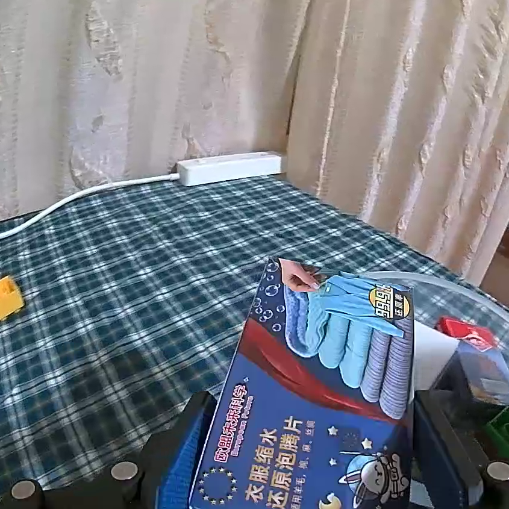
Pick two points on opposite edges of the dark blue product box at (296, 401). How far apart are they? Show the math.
Actual size ≈ 5.6 cm
Endpoints: (224, 385), (412, 428)
Size in pixels = √((412 − 224)² + (428 − 385)²) = 193 px
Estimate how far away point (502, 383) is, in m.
0.26
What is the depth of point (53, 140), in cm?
35.0
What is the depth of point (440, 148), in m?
0.81
